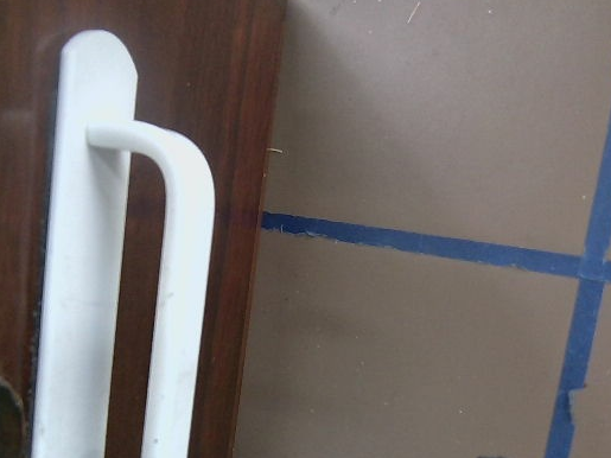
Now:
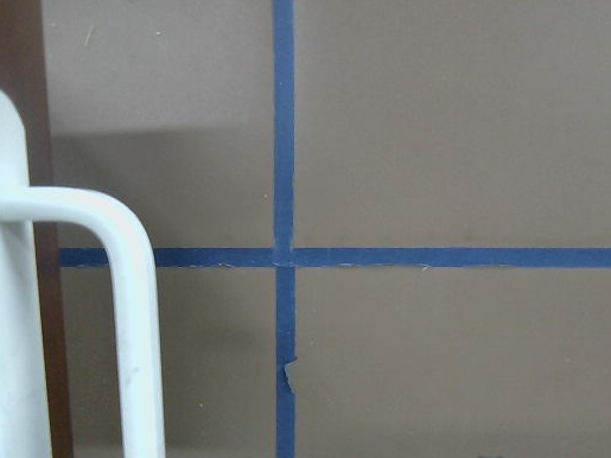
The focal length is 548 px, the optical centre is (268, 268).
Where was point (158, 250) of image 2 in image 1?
[445, 240]
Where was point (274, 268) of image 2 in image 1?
[578, 280]
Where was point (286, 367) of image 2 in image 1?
[571, 393]
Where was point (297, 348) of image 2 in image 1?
[588, 374]
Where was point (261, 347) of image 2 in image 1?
[544, 364]
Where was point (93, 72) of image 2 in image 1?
[411, 50]
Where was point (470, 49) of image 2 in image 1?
out of view
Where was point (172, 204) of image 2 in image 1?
[470, 193]
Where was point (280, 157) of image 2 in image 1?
[610, 155]
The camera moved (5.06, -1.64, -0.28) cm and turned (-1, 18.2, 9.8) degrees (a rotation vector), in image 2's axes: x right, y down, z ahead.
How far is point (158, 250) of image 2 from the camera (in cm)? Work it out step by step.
Same point in image 1: (445, 240)
Lens distortion: small
With the camera's turn undone = (445, 240) rotated by (1, -18.2, -9.8) degrees = (258, 218)
Parallax in x = 258 - 158 = 100 px
Pixels from centre = 258 - 268 = -10 px
Depth = (focal length * move right - pixels from centre * move ahead) / parallax = (548 * 5.06 - (-10) * (-0.28)) / 100 = (2772.88 - 2.8) / 100 = 2770.08 / 100 = 27.7 cm
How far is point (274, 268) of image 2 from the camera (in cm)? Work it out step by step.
Same point in image 1: (578, 280)
Lens distortion: small
With the camera's turn undone = (578, 280) rotated by (1, -18.2, -9.8) degrees = (375, 236)
Parallax in x = 375 - 274 = 101 px
Pixels from centre = 375 - 268 = 107 px
Depth = (focal length * move right - pixels from centre * move ahead) / parallax = (548 * 5.06 - 107 * (-0.28)) / 101 = (2772.88 - (-29.96)) / 101 = 2802.84 / 101 = 27.8 cm
